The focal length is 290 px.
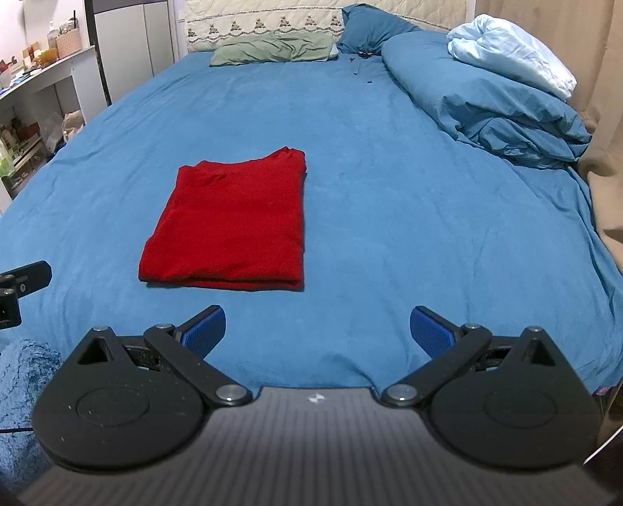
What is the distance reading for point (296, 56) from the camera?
120.4 cm

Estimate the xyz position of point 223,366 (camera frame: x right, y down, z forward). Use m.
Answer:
(-0.092, 0.120, 0.258)

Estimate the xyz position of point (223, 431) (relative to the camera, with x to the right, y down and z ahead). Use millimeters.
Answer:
(-18, 36, 46)

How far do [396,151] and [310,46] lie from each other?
3.288 feet

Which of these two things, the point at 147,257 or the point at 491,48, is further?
the point at 491,48

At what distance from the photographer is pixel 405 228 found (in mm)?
427

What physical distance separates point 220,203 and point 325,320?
0.227m

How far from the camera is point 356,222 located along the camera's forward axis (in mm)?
431

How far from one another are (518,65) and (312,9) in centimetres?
128.8

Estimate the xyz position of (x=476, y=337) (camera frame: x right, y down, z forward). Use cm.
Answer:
(5.2, 3.0, 7.9)

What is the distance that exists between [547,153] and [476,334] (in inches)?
31.64

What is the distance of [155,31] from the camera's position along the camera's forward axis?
1220 millimetres

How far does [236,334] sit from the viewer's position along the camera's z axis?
0.286m

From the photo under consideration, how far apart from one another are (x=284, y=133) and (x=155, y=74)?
1.465 m

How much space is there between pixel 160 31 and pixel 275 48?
90.6cm

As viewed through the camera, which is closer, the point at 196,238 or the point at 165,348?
the point at 165,348

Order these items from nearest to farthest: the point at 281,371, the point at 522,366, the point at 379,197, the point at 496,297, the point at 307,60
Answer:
the point at 522,366
the point at 281,371
the point at 496,297
the point at 379,197
the point at 307,60

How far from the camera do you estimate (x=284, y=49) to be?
118.1 centimetres

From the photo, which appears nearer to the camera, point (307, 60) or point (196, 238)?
point (196, 238)

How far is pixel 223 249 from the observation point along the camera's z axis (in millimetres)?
347

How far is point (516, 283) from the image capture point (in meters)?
0.348

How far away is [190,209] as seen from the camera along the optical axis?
0.388 m

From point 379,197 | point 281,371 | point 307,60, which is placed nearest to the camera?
point 281,371
